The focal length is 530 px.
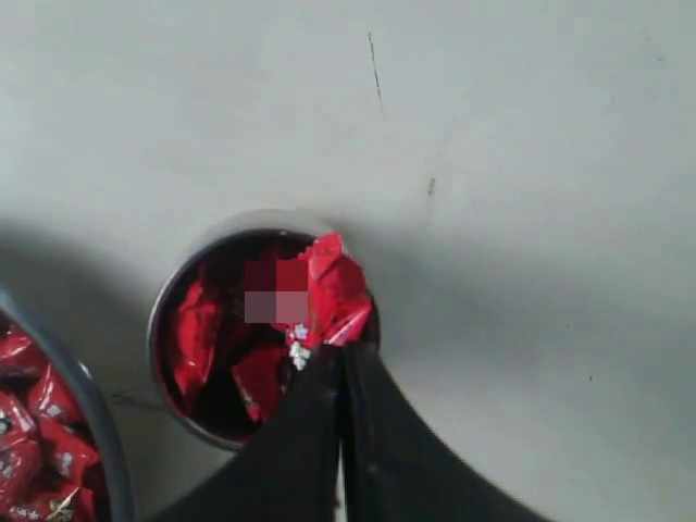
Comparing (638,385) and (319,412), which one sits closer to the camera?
(319,412)

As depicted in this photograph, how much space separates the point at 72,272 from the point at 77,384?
0.053 m

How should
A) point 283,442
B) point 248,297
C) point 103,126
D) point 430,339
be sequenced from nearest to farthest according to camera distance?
point 283,442
point 248,297
point 103,126
point 430,339

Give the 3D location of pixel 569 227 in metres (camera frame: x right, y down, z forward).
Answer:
(0.101, -0.004, 0.243)

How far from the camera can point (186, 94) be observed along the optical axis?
22.0 centimetres

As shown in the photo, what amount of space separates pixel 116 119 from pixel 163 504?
0.163m

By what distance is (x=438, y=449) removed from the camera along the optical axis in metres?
0.077

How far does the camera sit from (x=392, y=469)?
0.070 metres

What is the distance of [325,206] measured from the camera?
23.0cm

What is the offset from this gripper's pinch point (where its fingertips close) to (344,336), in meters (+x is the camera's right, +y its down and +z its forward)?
(0.000, -0.008, 0.009)

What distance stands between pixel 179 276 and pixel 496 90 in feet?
0.521

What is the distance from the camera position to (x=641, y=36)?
0.787ft

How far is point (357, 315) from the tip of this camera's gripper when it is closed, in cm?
1.7

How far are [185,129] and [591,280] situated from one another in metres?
0.190

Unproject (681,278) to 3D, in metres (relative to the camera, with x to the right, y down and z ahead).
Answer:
(0.155, 0.019, 0.251)

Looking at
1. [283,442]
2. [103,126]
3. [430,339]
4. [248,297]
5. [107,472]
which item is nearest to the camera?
[283,442]

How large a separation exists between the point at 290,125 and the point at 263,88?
0.061 ft

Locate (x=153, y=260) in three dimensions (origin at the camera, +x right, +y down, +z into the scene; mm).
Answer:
(-80, 9, 223)

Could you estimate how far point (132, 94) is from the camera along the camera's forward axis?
8.58 inches

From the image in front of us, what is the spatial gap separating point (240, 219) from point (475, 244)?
103mm

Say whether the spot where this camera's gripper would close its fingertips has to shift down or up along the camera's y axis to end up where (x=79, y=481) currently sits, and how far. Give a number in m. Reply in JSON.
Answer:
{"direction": "down", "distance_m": 0.059}

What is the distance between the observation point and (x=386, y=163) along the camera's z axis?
0.759ft

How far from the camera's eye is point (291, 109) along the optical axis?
0.225 m

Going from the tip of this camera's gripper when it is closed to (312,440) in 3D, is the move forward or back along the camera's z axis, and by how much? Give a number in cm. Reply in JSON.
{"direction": "back", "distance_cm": 4.3}

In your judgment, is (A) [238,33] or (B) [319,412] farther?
(A) [238,33]

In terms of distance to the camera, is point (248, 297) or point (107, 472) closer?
point (248, 297)

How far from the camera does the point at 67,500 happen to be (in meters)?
0.210
